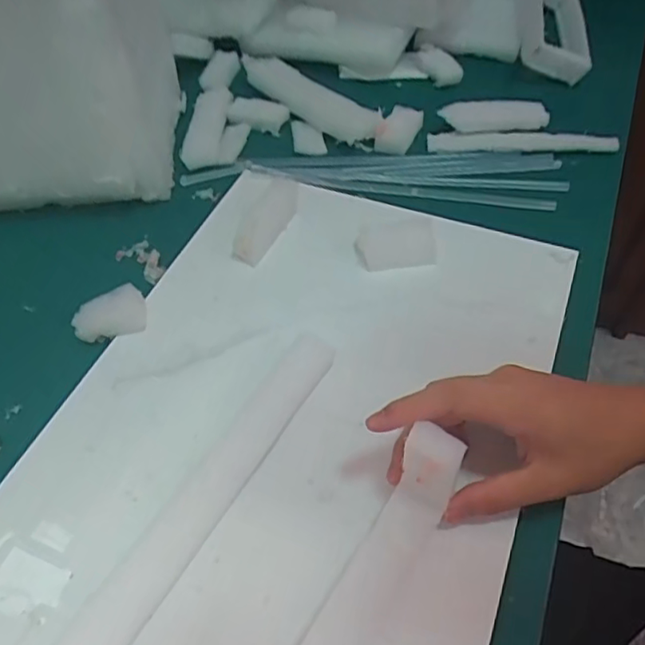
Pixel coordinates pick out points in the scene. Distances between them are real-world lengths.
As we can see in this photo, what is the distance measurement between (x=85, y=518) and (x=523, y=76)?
1.992ft

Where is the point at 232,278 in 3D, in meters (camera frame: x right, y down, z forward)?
(-0.071, -0.035, 0.471)

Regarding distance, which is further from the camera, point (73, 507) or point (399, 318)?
point (399, 318)

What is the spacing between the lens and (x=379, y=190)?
538 millimetres

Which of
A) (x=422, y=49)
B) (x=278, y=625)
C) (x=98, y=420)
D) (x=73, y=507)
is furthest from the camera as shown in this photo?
(x=422, y=49)

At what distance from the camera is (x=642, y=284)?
118.4cm

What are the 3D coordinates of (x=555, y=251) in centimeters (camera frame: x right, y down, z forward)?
(18.5, -5.6, 47.3)

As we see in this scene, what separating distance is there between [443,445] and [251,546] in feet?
0.425

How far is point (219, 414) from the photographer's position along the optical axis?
39.5cm

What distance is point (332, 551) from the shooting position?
13.29 inches

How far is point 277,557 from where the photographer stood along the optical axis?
13.28 inches

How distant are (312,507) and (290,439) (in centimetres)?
4.8

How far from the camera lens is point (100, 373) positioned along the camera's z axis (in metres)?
0.420

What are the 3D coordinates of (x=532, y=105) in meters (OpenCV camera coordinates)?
(0.205, -0.212, 0.580)

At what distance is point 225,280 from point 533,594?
302 mm

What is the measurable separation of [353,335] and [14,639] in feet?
0.889

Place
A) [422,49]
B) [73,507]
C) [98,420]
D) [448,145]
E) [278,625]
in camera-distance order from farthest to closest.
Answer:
[422,49] → [448,145] → [98,420] → [73,507] → [278,625]

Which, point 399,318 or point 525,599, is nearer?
point 525,599

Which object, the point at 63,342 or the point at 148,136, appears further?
the point at 148,136

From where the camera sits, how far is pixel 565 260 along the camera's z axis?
467 mm

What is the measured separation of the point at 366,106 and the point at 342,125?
1.14 inches

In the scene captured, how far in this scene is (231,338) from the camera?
0.436 m

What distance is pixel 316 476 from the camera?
364 millimetres
